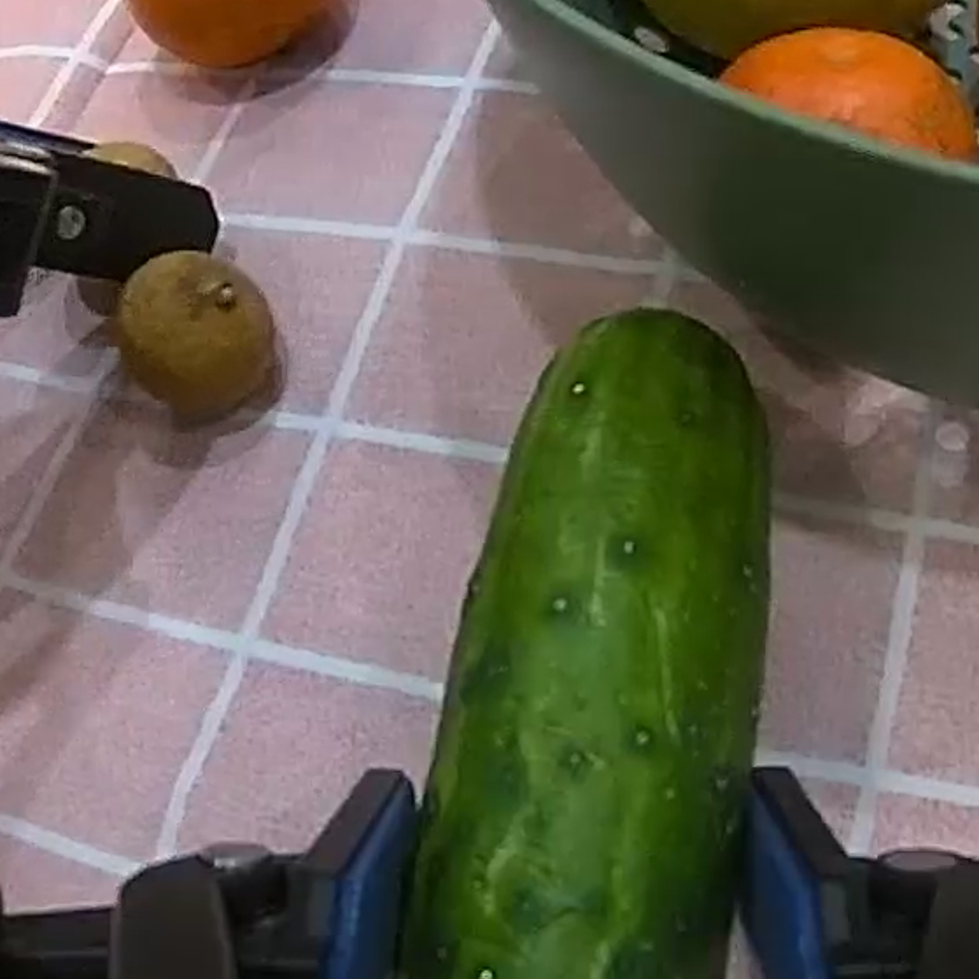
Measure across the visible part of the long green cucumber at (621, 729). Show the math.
Actual size ≈ 3.2 cm
Endpoints: (443, 701), (754, 750)
Apparent size = √((754 − 443)² + (750 − 701)²) = 315 px
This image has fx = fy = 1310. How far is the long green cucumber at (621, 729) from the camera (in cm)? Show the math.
Depth = focal length × actual size / apparent size = 1310 × 3.2 / 315 = 13.3 cm
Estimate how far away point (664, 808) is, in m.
0.122
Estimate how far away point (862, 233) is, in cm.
13.0
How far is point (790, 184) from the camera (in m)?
0.128
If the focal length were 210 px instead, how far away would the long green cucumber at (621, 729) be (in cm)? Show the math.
Depth = focal length × actual size / apparent size = 210 × 3.2 / 315 = 2.1 cm
